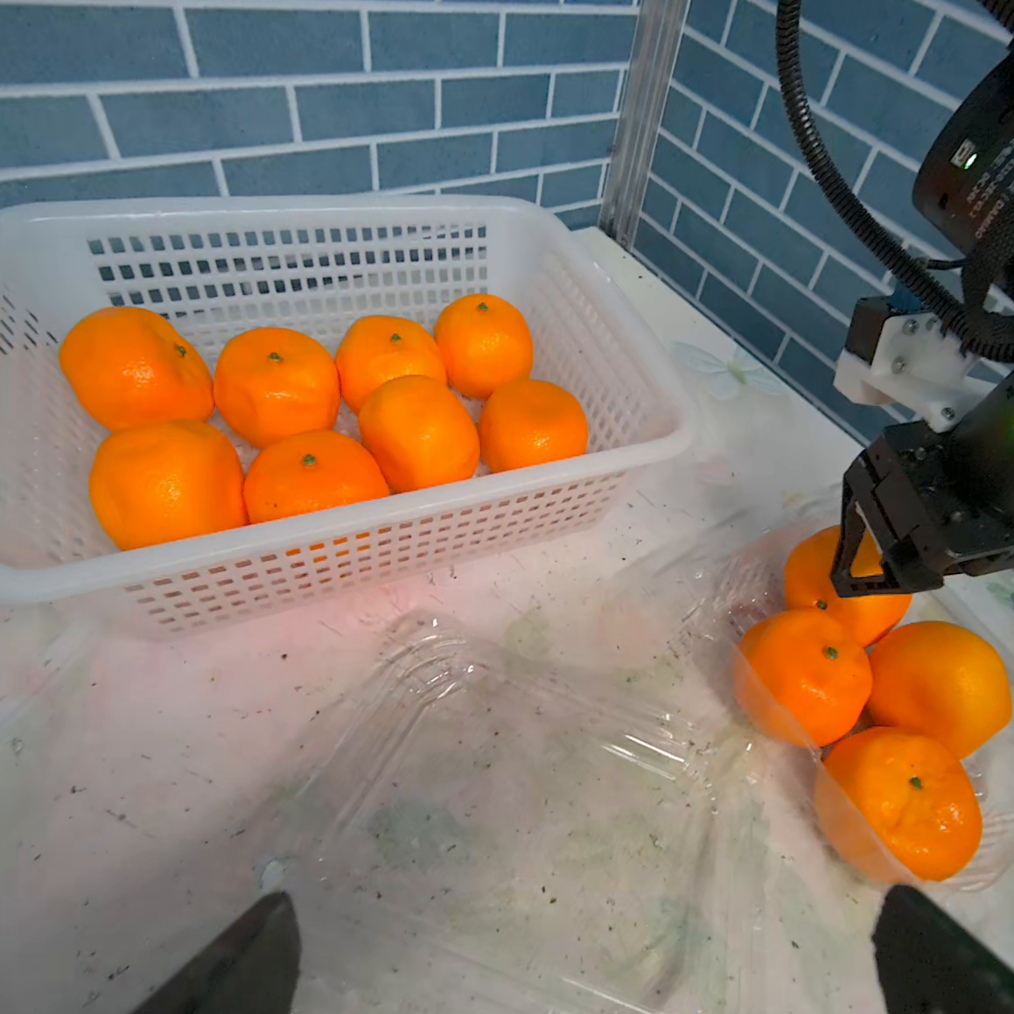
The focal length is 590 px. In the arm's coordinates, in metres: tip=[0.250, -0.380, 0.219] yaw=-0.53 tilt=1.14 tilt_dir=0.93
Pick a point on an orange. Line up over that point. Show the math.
Orange: pixel (136, 374)
Going straight down, the gripper lands at: (482, 994)
Error right in the image ~ -0.224 m
Error up in the image ~ 0.262 m
Image right, in the arm's axes = (cos(yaw), sin(yaw)) = (cos(-0.53), sin(-0.53)) = (0.863, -0.506)
Image up, in the arm's axes = (-sin(yaw), cos(yaw)) = (0.506, 0.863)
Move = error right * image right + error up * image up = -0.224 * (0.863, -0.506) + 0.262 * (0.506, 0.863) = (-0.061, 0.339) m
Goal = tip + move = (0.250, -0.380) + (-0.061, 0.339) = (0.189, -0.041) m
Distance to move = sqrt((-0.061)**2 + 0.339**2) = 0.344 m
Lined up already (within 0.02 m)? 0.344 >= 0.02, so no
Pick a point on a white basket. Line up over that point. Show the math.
White basket: pixel (305, 264)
Going straight down, the gripper lands at: (482, 994)
Error right in the image ~ -0.169 m
Error up in the image ~ 0.390 m
Image right, in the arm's axes = (cos(yaw), sin(yaw)) = (cos(-0.53), sin(-0.53)) = (0.863, -0.506)
Image up, in the arm's axes = (-sin(yaw), cos(yaw)) = (0.506, 0.863)
Move = error right * image right + error up * image up = -0.169 * (0.863, -0.506) + 0.390 * (0.506, 0.863) = (0.051, 0.422) m
Goal = tip + move = (0.250, -0.380) + (0.051, 0.422) = (0.301, 0.042) m
Distance to move = sqrt(0.051**2 + 0.422**2) = 0.425 m
Lined up already (within 0.02 m)? 0.425 >= 0.02, so no
